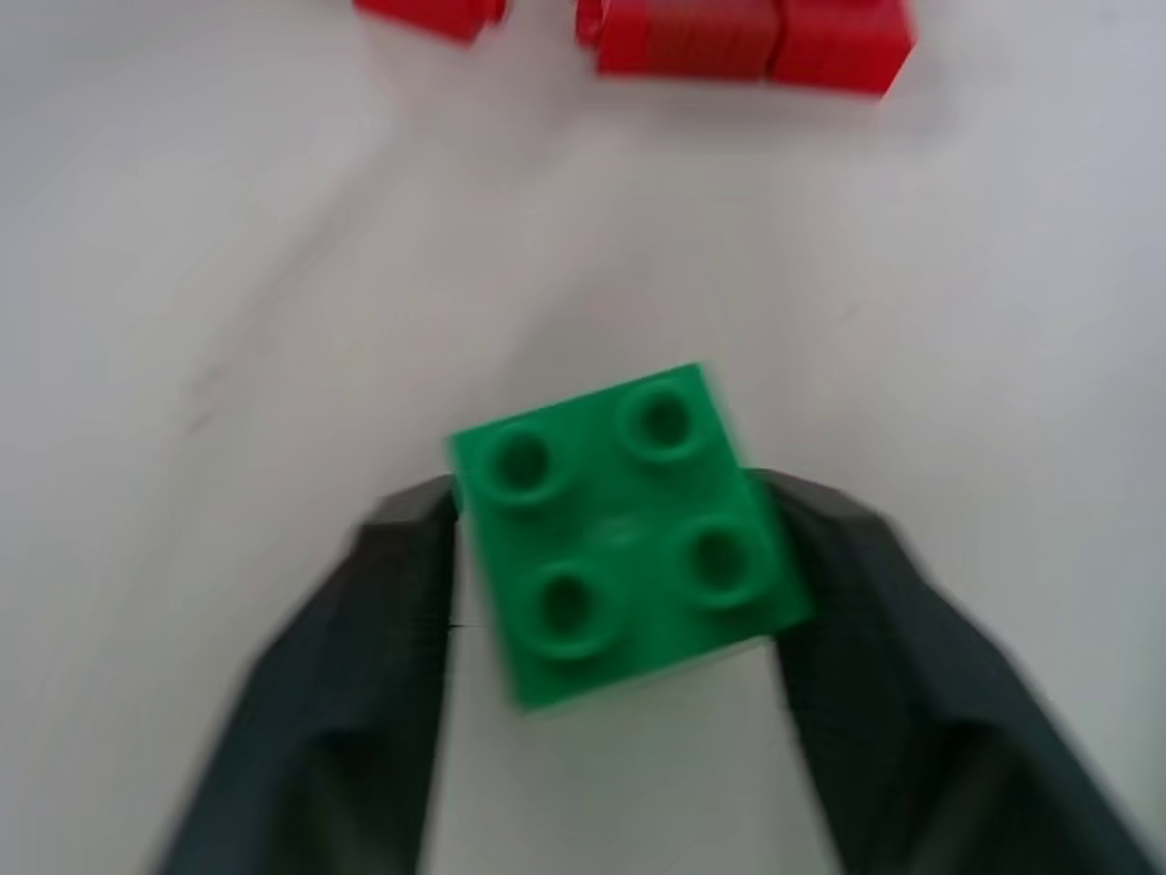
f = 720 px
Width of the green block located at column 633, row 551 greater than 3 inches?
no
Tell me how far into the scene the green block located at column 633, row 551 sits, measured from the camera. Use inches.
3.5
